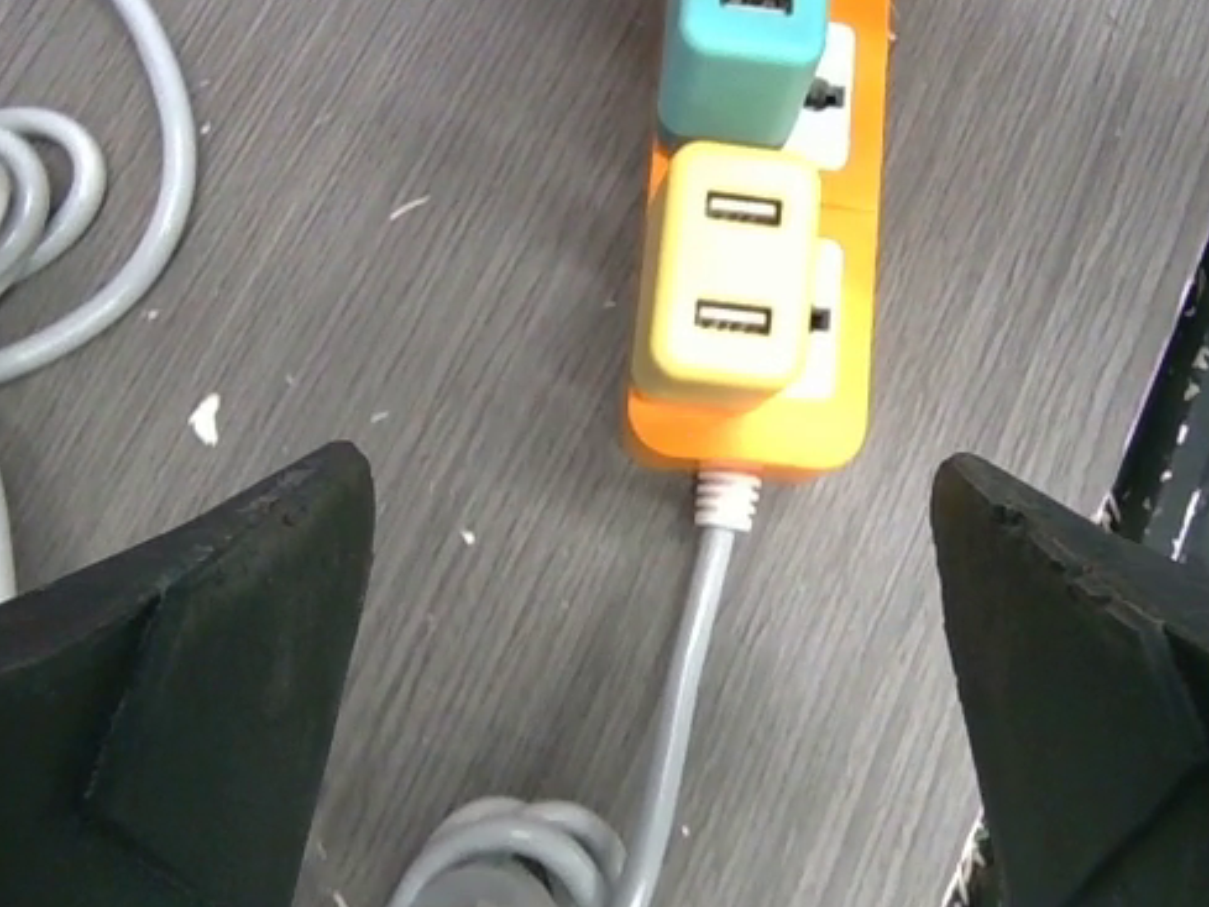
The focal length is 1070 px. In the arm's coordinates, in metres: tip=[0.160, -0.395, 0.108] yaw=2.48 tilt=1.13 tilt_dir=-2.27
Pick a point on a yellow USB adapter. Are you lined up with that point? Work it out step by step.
Yellow USB adapter: at (730, 273)
Spot straight below the gripper: (622, 530)
Error right in the picture ≈ 0.013 m
Error up in the picture ≈ 0.033 m
Picture right, in the arm's axes = (cos(yaw), sin(yaw)) = (cos(2.48), sin(2.48)) = (-0.789, 0.614)
Picture up, in the arm's axes = (-sin(yaw), cos(yaw)) = (-0.614, -0.789)
Move = error right · picture right + error up · picture up = 0.013 · (-0.789, 0.614) + 0.033 · (-0.614, -0.789) = (-0.031, -0.018) m
Goal = tip + move = (0.160, -0.395) + (-0.031, -0.018) = (0.129, -0.413) m
Length of the move = √((-0.031)² + (-0.018)²) = 0.036 m
Lined up (within 0.02 m)? 0.036 ≥ 0.02, so no
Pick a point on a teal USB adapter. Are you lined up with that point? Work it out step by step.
Teal USB adapter: at (745, 8)
Spot straight below the gripper: (622, 530)
Error right in the picture ≈ 0.016 m
Error up in the picture ≈ 0.080 m
Picture right, in the arm's axes = (cos(yaw), sin(yaw)) = (cos(2.48), sin(2.48)) = (-0.789, 0.614)
Picture up, in the arm's axes = (-sin(yaw), cos(yaw)) = (-0.614, -0.789)
Move = error right · picture right + error up · picture up = 0.016 · (-0.789, 0.614) + 0.080 · (-0.614, -0.789) = (-0.062, -0.053) m
Goal = tip + move = (0.160, -0.395) + (-0.062, -0.053) = (0.098, -0.448) m
Length of the move = √((-0.062)² + (-0.053)²) = 0.082 m
Lined up (within 0.02 m)? 0.082 ≥ 0.02, so no
